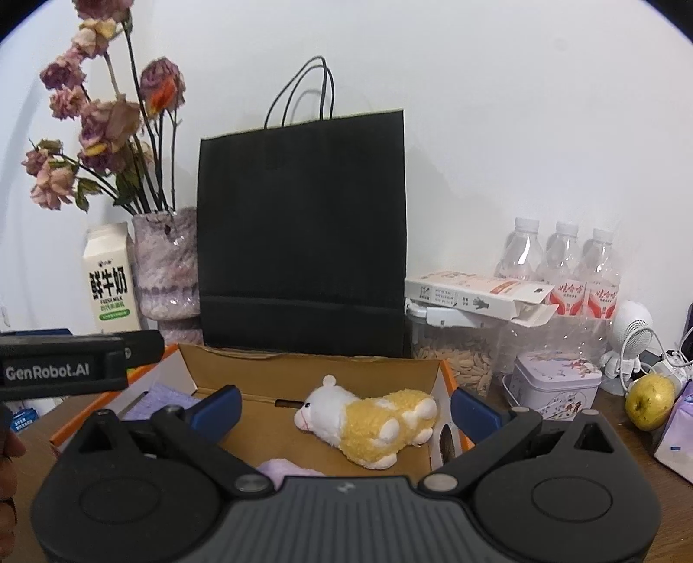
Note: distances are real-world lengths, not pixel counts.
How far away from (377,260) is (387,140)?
0.119 m

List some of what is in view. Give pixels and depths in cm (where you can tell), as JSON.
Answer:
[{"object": "grain jar", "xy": [455, 351], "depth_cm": 34.5}, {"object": "pear", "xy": [650, 401]}, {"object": "tin", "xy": [555, 381], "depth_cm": 28.8}]

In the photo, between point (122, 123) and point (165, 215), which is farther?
point (165, 215)

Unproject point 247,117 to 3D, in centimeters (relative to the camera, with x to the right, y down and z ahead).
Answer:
(-14.9, -29.2, 40.2)

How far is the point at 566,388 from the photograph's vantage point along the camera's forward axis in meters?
0.287

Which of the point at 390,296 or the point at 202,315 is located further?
the point at 202,315

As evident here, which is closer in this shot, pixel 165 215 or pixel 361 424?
pixel 361 424

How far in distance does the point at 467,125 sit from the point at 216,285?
382 millimetres

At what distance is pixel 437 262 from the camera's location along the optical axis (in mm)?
417

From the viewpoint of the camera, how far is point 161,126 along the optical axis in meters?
0.282

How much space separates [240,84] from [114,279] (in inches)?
13.58

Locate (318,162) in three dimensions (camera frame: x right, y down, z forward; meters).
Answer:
(-0.030, -0.152, 0.302)

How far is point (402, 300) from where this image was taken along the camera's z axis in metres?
0.317

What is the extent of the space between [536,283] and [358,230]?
20.8cm

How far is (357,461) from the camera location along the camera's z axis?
10.35 inches

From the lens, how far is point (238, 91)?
390mm

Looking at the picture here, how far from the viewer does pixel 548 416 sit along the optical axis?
295mm

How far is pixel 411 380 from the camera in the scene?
1.113 ft
